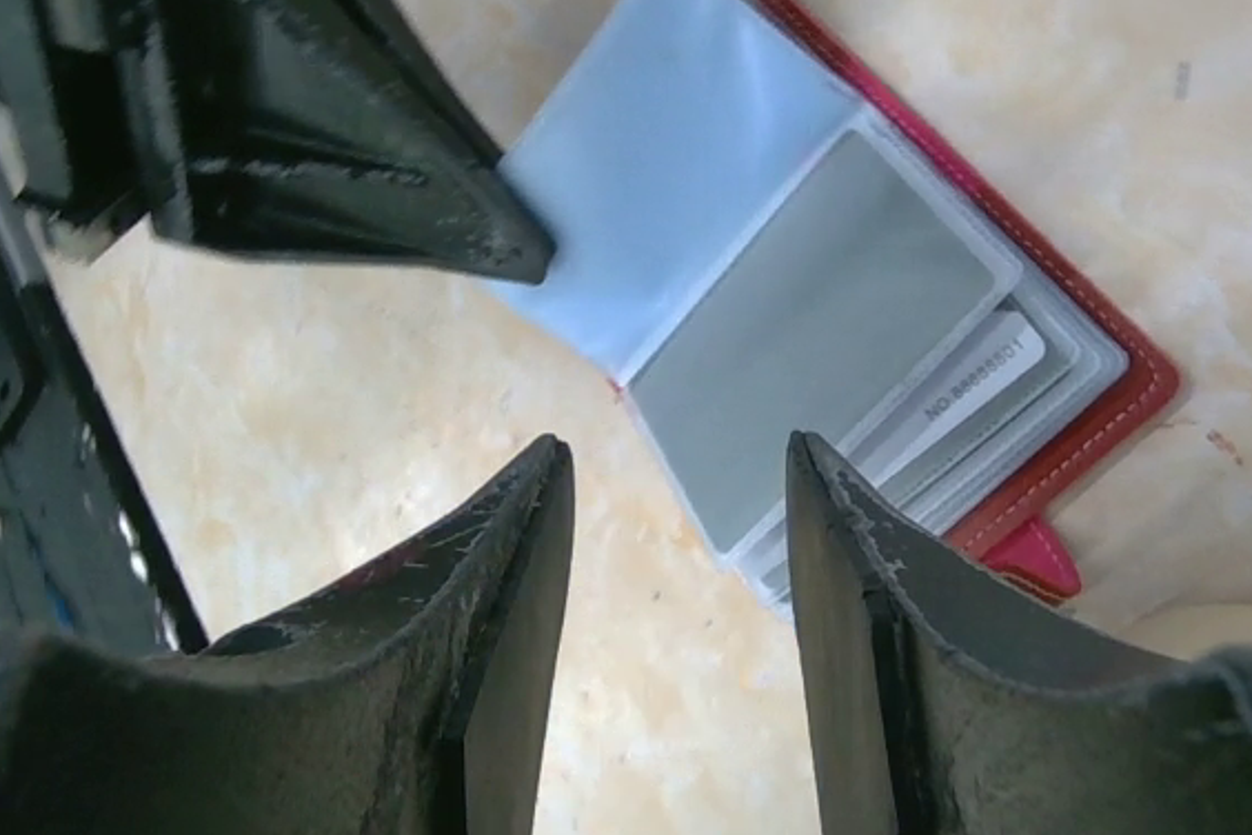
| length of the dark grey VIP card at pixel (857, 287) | 9 centimetres |
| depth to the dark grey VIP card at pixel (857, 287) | 21 centimetres |
